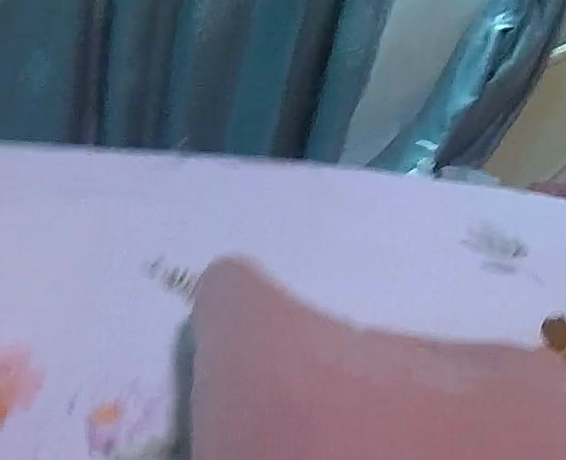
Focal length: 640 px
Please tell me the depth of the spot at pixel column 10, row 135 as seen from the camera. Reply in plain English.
The camera is separated from the spot at pixel column 10, row 135 by 48.8 inches.
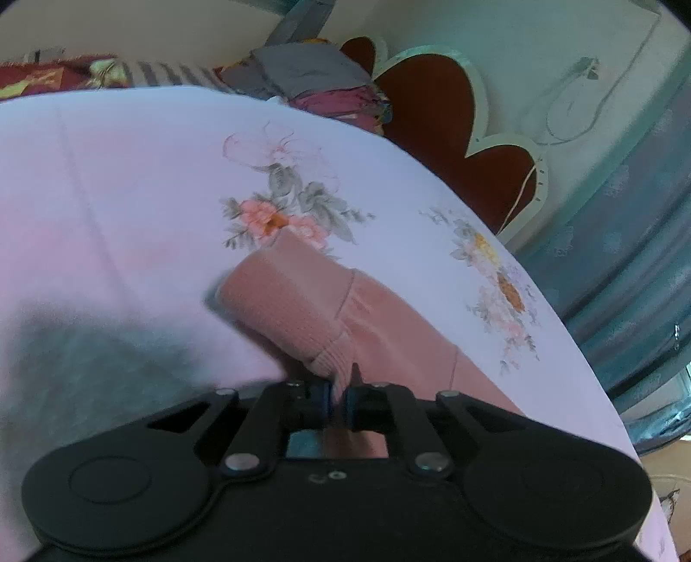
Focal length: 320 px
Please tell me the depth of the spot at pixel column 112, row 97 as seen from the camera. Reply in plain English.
The camera is separated from the spot at pixel column 112, row 97 by 7.4 inches.
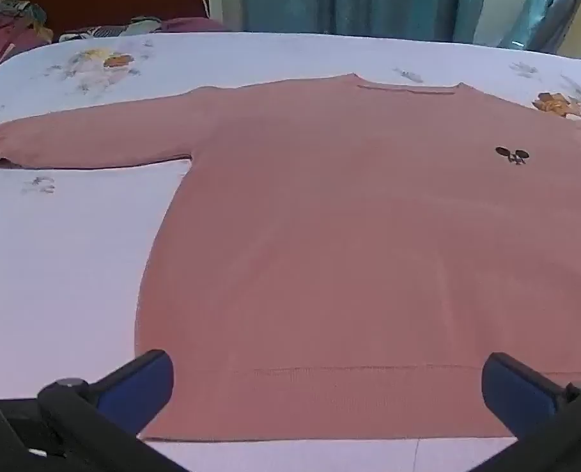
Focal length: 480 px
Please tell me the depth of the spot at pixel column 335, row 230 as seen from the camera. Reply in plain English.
The camera is separated from the spot at pixel column 335, row 230 by 16.8 inches.
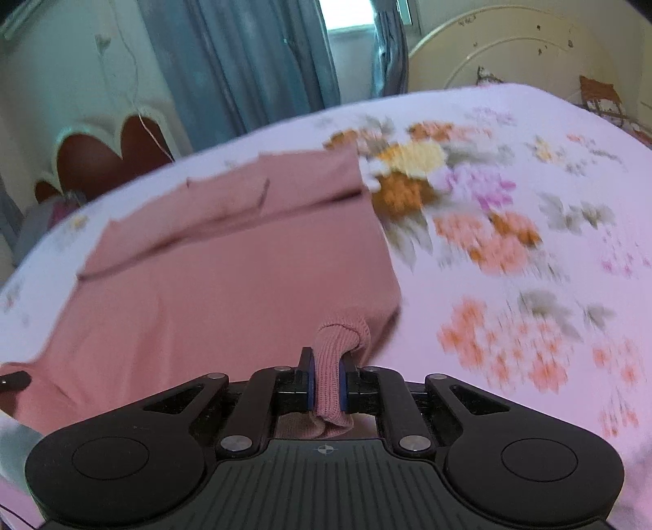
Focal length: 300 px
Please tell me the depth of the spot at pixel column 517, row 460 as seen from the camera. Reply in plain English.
The camera is separated from the spot at pixel column 517, row 460 by 1.8 inches.
